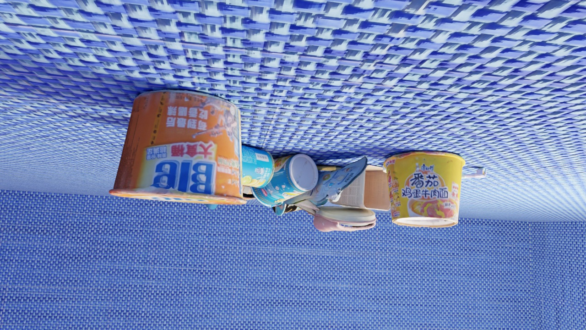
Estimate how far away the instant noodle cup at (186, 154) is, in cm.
48.2
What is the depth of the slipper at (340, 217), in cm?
96.7
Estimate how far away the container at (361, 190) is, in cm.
90.9
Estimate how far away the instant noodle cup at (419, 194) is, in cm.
73.0
